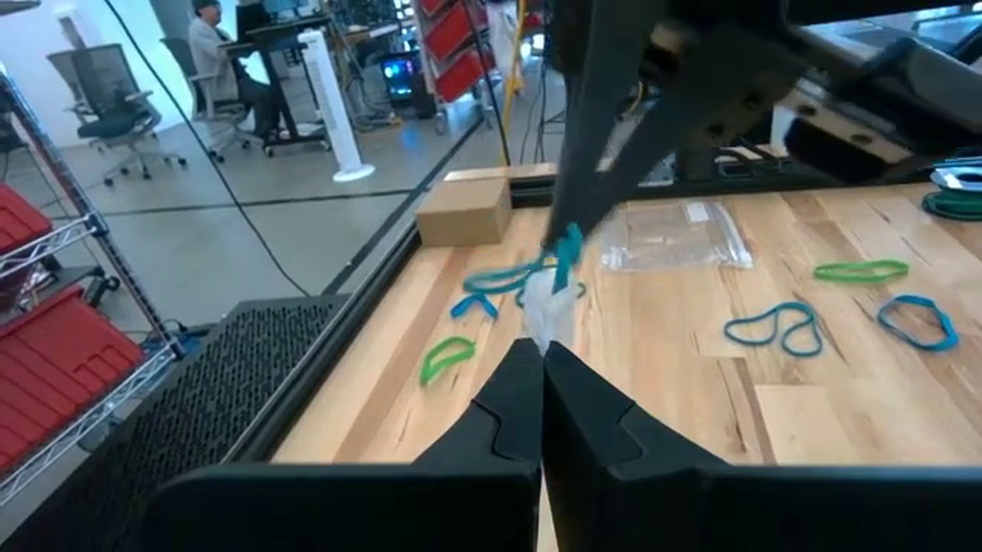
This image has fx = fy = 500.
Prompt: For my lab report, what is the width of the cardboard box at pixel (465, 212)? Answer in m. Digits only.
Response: 0.121

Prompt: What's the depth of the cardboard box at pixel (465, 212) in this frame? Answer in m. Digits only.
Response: 0.622

